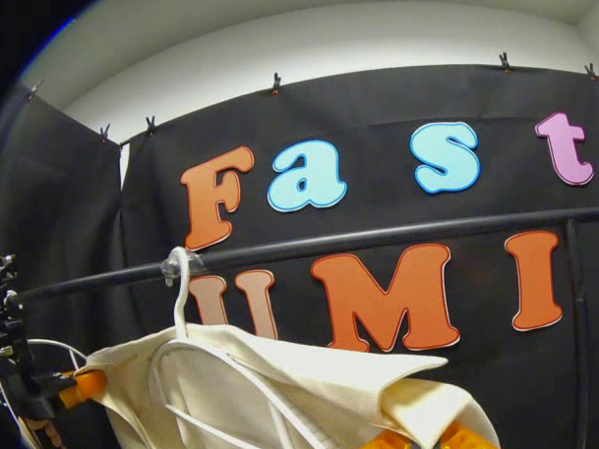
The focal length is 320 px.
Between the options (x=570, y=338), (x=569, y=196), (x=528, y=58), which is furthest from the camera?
(x=528, y=58)

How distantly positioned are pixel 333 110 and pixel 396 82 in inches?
9.45

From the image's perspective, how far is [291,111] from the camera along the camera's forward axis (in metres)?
1.033

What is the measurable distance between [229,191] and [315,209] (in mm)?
313

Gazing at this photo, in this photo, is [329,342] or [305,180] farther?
[305,180]

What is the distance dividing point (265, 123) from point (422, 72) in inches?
22.57

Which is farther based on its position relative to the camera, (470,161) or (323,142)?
(323,142)

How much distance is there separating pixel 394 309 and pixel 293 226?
389 mm

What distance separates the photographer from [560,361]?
56.2 cm

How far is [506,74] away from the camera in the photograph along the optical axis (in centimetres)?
81.6

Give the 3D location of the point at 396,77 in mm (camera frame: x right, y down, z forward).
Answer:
(278, -591, 939)

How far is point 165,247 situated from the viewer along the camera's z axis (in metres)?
1.101

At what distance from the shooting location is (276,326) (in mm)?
861

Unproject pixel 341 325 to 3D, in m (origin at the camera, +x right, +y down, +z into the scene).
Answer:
(0.103, 0.305, 0.791)

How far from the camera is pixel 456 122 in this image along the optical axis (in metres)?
0.816

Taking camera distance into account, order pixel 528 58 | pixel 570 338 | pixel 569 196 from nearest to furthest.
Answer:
pixel 570 338 → pixel 569 196 → pixel 528 58

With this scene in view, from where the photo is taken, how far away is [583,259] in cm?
60.0

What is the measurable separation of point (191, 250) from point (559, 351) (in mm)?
1197

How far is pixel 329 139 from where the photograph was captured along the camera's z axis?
95.5 centimetres

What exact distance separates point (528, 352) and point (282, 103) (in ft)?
3.963

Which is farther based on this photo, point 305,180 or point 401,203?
point 305,180

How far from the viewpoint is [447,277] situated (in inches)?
28.73

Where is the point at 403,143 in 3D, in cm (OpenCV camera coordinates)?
(28.9, -27.7, 86.1)
